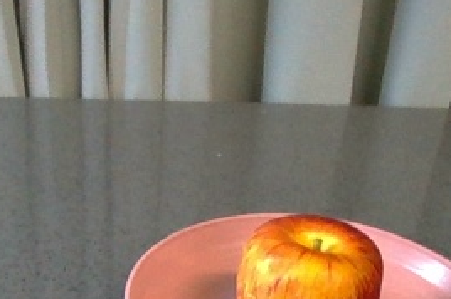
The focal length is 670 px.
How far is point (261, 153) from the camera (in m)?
0.606
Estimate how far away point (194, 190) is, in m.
0.533
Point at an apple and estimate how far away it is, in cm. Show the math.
Location: (310, 272)
Edges: (236, 290), (379, 290)
Size in pixels = 379 - 236 = 143 px
Real size ≈ 6.5 cm
Depth = focal length × real size / size in pixels = 670 × 6.5 / 143 = 30.5 cm
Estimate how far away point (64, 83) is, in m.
0.734
